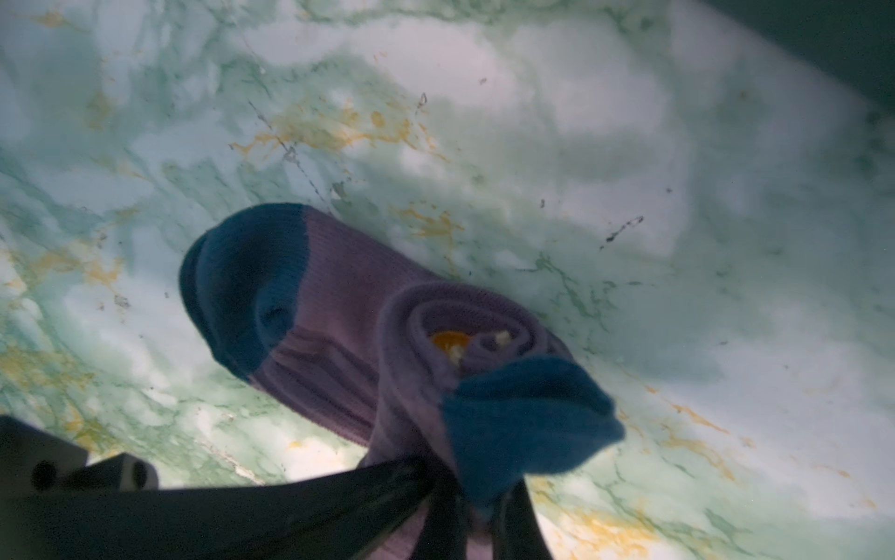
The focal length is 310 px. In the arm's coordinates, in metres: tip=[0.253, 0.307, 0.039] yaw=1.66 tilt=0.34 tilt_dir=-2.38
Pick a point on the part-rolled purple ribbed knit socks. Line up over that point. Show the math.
Part-rolled purple ribbed knit socks: at (339, 290)
Spot straight below the gripper: (484, 396)
Error right in the image ≈ -0.051 m
Error up in the image ≈ 0.040 m
Image right, in the arm's axes = (cos(yaw), sin(yaw)) = (cos(1.66), sin(1.66)) = (-0.089, 0.996)
Image up, in the arm's axes = (-sin(yaw), cos(yaw)) = (-0.996, -0.089)
Move = error right × image right + error up × image up = -0.051 × (-0.089, 0.996) + 0.040 × (-0.996, -0.089) = (-0.035, -0.054) m
Goal = tip + move = (0.253, 0.307) + (-0.035, -0.054) = (0.218, 0.253) m
Length of the move = √((-0.035)² + (-0.054)²) = 0.064 m
Lined up already (within 0.02 m)? 0.064 ≥ 0.02, so no
